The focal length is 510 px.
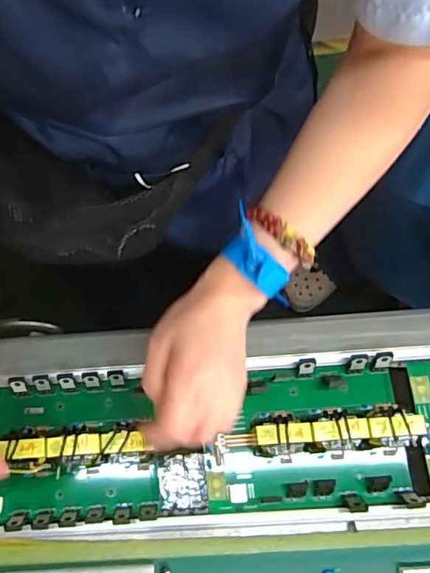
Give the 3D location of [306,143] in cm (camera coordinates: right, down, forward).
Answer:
(6.0, -9.6, 36.2)

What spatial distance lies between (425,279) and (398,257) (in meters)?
0.066

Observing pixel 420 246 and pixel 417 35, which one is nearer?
pixel 417 35

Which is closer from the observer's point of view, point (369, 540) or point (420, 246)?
point (369, 540)

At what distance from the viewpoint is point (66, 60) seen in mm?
254

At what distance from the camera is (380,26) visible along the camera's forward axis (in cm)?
30.6

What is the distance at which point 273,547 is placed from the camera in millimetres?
420

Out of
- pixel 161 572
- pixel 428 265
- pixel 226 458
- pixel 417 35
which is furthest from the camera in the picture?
pixel 428 265

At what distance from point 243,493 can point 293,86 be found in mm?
365

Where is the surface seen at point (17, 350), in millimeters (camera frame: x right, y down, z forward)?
(-196, 64, 483)

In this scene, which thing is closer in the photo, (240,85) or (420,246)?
(240,85)

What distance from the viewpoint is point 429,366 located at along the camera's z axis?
0.497 meters

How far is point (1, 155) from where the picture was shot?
0.427 meters

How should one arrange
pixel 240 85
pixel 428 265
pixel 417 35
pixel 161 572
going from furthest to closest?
pixel 428 265, pixel 161 572, pixel 240 85, pixel 417 35

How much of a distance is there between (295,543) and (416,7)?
0.386 metres

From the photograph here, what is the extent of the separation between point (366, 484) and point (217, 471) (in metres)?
0.131

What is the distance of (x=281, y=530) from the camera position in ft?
1.417

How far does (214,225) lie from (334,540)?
0.305 meters

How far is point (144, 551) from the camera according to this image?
16.37 inches

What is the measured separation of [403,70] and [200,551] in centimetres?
38.5

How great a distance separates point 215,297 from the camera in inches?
14.27

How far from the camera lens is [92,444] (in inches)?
16.33

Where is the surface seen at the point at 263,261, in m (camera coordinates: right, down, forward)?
(0.032, -0.016, 0.353)
